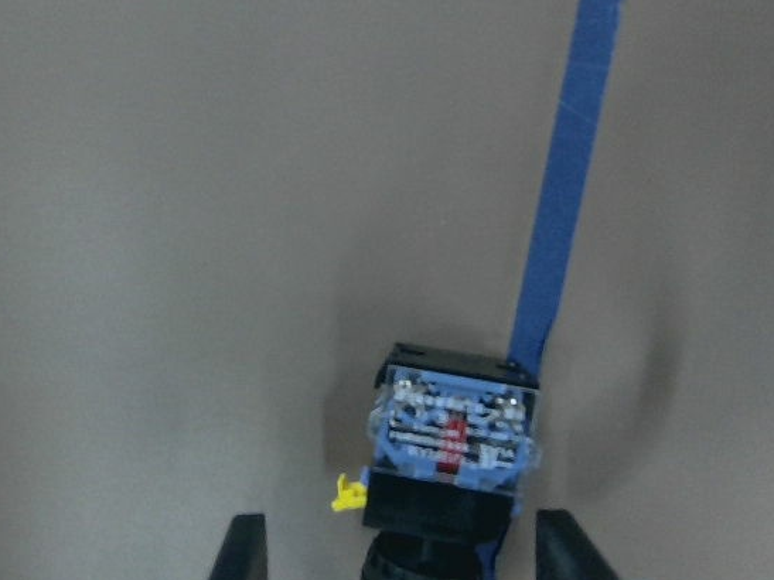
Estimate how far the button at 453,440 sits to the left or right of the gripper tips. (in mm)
Roughly 11 mm to the right for the button at 453,440.
